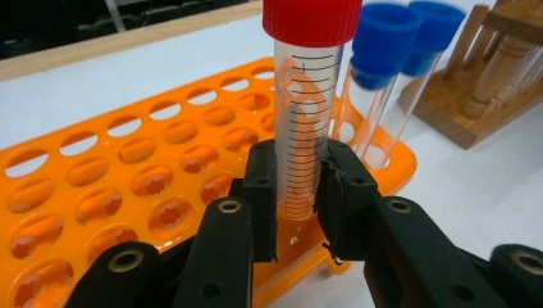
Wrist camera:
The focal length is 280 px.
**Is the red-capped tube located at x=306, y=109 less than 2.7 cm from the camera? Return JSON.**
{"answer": false}

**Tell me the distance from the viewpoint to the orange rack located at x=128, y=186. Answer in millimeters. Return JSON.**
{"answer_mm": 120}

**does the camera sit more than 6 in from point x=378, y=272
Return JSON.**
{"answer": false}

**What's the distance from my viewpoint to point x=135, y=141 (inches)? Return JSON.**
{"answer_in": 5.5}

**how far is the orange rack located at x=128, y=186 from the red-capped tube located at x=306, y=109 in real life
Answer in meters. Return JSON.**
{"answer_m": 0.093}

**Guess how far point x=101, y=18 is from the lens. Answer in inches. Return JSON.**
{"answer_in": 69.7}

